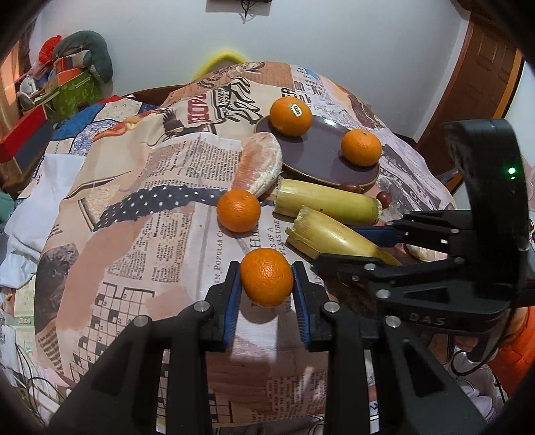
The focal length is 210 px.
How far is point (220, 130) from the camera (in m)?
0.260
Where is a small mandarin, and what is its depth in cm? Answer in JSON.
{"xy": [266, 282], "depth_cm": 9.7}
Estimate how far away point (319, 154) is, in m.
0.285
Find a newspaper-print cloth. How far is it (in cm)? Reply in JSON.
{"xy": [140, 234], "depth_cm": 15.8}
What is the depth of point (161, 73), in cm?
104.4
